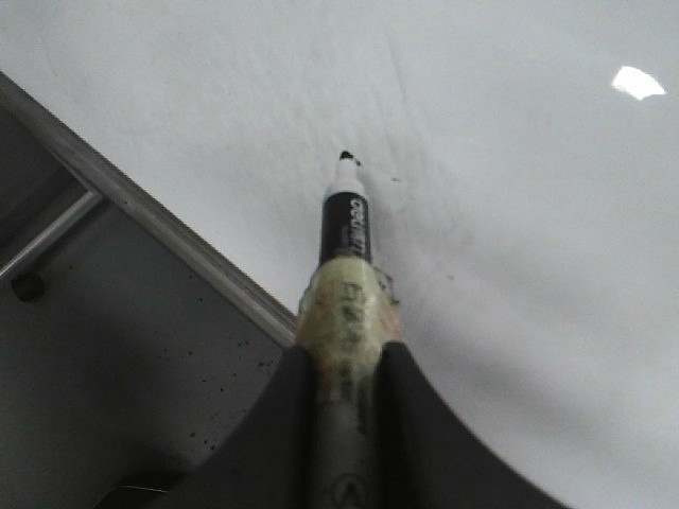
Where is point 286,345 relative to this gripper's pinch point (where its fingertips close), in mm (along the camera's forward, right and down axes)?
(142, -29, 19)

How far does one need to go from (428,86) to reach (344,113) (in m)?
0.037

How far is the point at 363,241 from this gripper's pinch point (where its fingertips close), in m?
0.040

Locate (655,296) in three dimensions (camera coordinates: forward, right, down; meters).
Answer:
(0.166, 0.098, 0.017)

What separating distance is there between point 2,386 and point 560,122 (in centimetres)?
129.3

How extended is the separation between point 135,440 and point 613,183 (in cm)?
110.3

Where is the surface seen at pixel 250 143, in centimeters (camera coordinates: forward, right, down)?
(23.8, -4.2, -4.6)

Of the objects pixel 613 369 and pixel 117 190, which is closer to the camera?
pixel 613 369

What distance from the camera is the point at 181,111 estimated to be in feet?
0.830

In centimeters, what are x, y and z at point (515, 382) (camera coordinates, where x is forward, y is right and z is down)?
(20.3, 6.6, 5.4)

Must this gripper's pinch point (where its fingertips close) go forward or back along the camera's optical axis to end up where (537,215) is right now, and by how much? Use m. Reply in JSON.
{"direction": "forward", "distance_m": 0.061}

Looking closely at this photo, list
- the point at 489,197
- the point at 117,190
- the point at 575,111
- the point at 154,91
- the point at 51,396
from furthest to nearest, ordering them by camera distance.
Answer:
the point at 51,396
the point at 117,190
the point at 154,91
the point at 489,197
the point at 575,111

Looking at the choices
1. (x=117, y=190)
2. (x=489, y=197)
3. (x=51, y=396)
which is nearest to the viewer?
(x=489, y=197)

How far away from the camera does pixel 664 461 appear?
0.180 meters

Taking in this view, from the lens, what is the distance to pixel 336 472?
0.296ft

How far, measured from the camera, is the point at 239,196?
9.91 inches

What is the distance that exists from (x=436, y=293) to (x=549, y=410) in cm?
6.0

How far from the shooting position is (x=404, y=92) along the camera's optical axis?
0.625 ft

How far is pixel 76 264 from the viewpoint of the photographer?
1221mm

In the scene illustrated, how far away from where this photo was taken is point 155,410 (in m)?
1.074

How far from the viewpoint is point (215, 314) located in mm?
1145

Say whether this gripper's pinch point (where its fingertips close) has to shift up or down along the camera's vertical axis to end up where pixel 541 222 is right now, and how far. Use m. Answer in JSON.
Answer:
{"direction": "up", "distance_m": 0.039}

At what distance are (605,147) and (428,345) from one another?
0.104 meters

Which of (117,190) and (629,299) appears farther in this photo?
(117,190)

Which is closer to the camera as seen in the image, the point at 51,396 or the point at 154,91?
the point at 154,91

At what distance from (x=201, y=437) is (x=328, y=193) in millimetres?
1012

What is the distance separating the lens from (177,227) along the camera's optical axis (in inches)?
11.04
